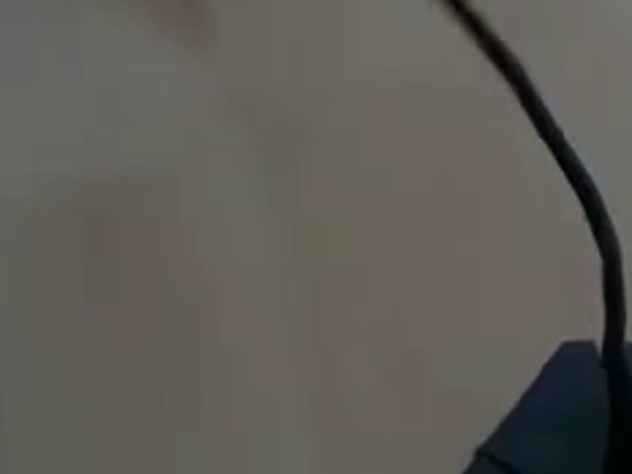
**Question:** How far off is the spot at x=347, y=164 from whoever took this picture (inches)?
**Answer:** 5.7 in.

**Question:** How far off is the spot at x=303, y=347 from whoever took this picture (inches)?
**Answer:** 5.0 in.

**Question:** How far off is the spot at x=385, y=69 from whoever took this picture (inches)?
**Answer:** 6.2 in.

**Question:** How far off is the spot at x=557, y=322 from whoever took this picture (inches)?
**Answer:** 4.7 in.

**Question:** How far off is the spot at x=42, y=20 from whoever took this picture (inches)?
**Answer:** 7.3 in.

